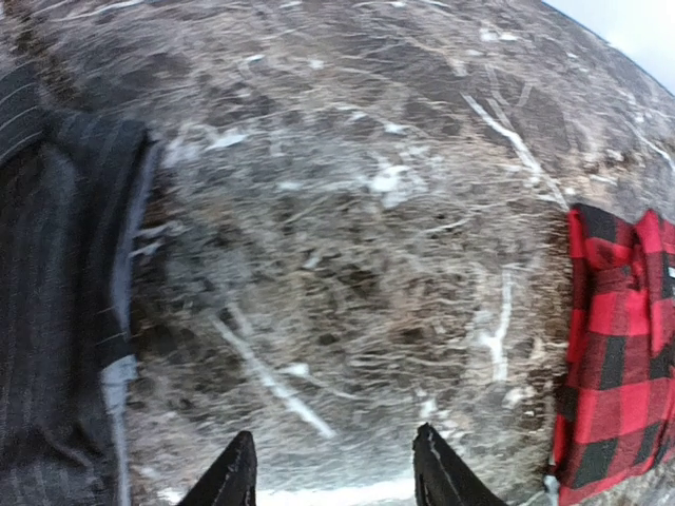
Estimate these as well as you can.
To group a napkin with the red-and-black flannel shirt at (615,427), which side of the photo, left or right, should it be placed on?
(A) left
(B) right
B

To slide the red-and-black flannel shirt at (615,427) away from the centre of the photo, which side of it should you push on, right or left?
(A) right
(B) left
B

